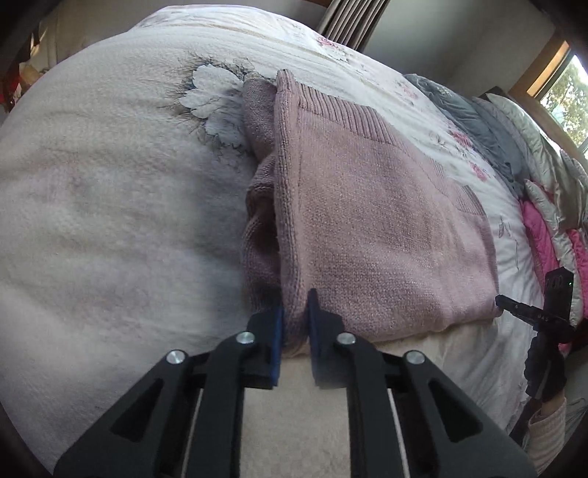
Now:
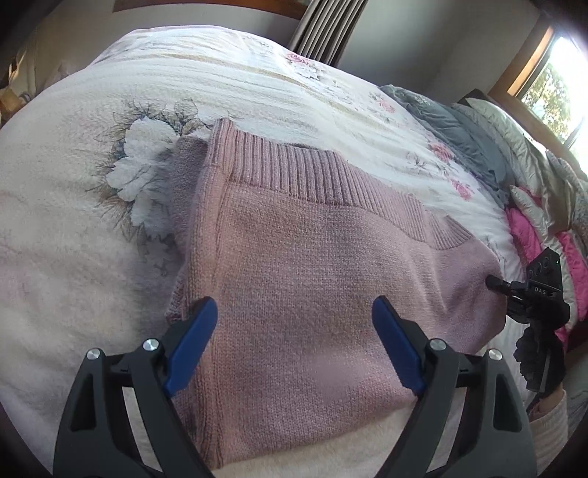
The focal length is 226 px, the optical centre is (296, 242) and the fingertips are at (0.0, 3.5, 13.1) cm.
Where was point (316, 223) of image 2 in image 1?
[365, 150]
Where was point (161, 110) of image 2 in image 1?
[222, 61]
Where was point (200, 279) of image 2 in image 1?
[287, 160]
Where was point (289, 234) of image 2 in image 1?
[346, 152]
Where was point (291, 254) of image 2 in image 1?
[349, 166]
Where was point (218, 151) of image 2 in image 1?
[290, 84]
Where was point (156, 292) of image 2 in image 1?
[229, 183]
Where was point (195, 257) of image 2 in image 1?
[280, 148]
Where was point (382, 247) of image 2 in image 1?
[417, 179]
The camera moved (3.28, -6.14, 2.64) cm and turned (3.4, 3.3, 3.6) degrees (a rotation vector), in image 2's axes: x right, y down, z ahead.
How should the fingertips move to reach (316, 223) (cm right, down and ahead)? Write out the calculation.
Same point in image 1: (365, 150)
Lens distortion: too large to triangulate
Estimated depth ≈ 17.2 cm
Right of the camera = (x − centre x) × depth / focal length = (316 − 296) × 17.2 / 226 = 1.5 cm
Down from the camera = (y − centre y) × depth / focal length = (223 − 242) × 17.2 / 226 = -1.4 cm
Offset = (right, down, depth) − fingertips = (1.5, -1.4, 17.2) − (0.0, 3.5, 13.1) = (1.5, -4.9, 4.1) cm
Is that point where the fingertips would close? no
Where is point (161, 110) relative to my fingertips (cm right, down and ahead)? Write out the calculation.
Same point in image 1: (222, 61)
Lens distortion: too large to triangulate
Estimated depth ≈ 18.9 cm
Right of the camera ≈ -15.2 cm
Down from the camera ≈ -14.9 cm
Offset = (right, down, depth) − fingertips = (-15.2, -14.9, 18.9) − (0.0, 3.5, 13.1) = (-15.2, -18.4, 5.8) cm
Is that point where the fingertips would close? no
